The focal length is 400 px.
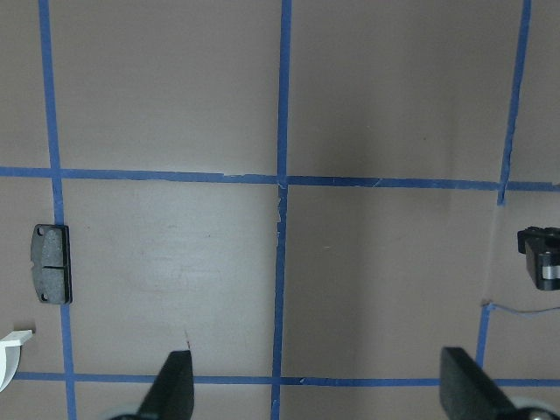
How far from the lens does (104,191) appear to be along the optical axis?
43.5cm

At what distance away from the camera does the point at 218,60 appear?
16.26 inches

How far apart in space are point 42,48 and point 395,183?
391 millimetres

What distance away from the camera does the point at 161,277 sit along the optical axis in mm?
455

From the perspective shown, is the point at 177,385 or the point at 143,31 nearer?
the point at 177,385

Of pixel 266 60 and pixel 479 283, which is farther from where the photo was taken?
pixel 479 283

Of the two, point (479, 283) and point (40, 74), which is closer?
point (40, 74)

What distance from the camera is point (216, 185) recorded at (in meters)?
0.437

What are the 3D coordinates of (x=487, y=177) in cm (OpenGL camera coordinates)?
(22.3, 3.5, -44.4)

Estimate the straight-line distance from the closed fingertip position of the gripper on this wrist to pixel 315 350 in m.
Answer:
0.335

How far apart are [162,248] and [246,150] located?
143 mm

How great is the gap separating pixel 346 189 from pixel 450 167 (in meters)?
0.115

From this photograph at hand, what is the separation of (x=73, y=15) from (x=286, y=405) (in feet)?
1.603

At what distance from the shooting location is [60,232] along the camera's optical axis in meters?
0.436

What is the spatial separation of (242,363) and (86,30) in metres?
0.398

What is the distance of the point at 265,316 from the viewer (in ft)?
1.532

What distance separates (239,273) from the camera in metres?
0.457

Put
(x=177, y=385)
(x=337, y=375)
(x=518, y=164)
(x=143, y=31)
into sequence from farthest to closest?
(x=337, y=375), (x=518, y=164), (x=143, y=31), (x=177, y=385)

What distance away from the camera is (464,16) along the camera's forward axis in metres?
0.411

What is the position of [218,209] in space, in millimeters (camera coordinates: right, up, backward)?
(-72, 0, -442)

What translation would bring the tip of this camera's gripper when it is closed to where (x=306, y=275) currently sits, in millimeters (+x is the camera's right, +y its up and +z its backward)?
(14, -16, -298)

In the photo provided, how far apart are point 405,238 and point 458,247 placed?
63mm

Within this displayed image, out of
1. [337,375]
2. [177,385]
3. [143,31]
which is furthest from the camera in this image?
[337,375]

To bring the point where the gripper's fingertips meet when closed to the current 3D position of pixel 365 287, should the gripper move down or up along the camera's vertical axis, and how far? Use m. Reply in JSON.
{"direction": "down", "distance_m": 0.031}

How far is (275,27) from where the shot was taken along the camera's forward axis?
409mm

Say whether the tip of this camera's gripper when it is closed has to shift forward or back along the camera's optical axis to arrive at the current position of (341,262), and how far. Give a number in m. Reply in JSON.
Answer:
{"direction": "forward", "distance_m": 0.297}

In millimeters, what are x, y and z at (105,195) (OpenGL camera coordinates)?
(-192, 15, -436)
